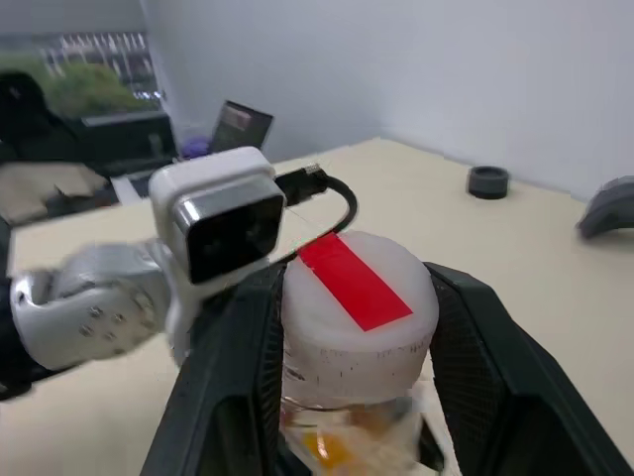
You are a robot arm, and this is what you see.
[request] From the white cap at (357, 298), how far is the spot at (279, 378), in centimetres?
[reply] 2.3 centimetres
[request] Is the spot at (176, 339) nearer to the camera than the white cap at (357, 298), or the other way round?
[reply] the white cap at (357, 298)
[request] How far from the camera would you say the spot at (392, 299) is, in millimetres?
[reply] 83 millimetres
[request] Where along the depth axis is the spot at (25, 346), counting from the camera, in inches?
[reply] 7.7 inches
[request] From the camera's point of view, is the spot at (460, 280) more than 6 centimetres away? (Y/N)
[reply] Y
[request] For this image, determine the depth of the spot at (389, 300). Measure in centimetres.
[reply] 8.3 centimetres
